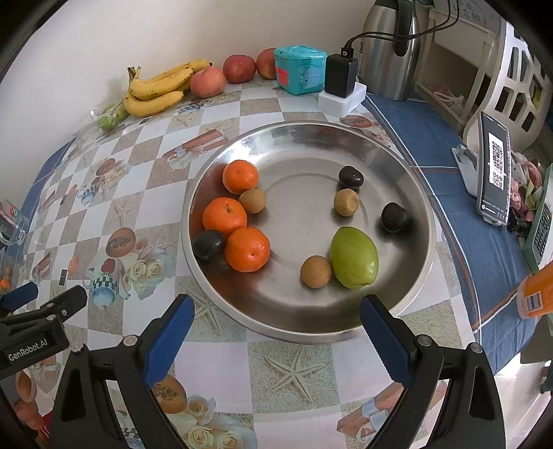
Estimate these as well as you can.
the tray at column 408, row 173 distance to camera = 0.185 metres
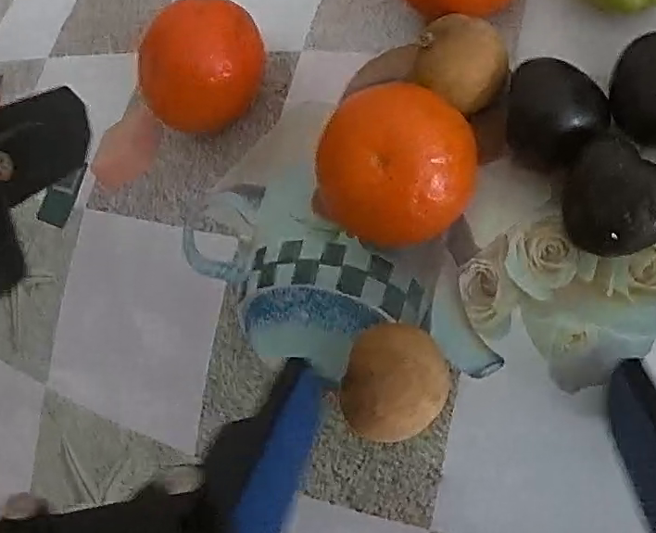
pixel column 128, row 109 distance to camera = 0.192 metres
